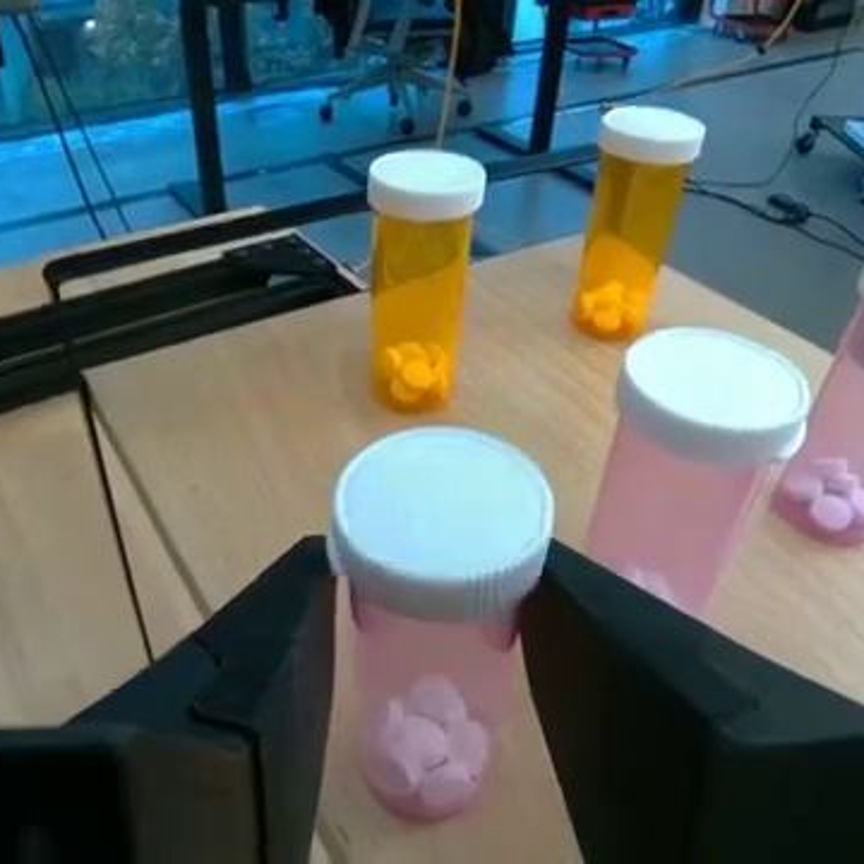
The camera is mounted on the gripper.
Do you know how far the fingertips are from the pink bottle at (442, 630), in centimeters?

2.0

